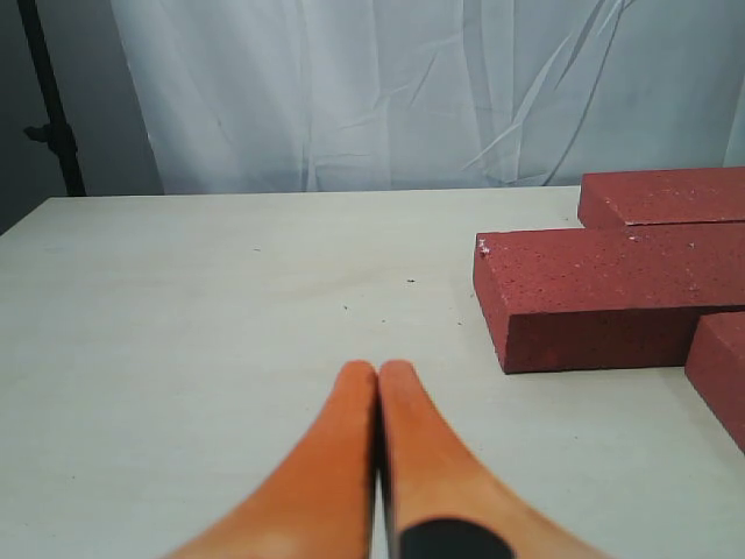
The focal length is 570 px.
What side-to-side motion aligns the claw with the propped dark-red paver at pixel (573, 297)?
Right: 136 millimetres.
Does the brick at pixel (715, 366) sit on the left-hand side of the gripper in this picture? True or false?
False.
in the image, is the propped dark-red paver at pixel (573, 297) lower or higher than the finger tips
Higher.
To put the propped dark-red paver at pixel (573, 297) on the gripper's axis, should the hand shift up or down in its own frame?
Down.
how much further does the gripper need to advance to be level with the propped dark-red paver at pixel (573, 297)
256 millimetres.
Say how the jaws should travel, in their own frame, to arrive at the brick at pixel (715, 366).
Right: 214 millimetres, down: 122 millimetres, forward: 214 millimetres.
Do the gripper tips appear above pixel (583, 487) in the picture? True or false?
True.
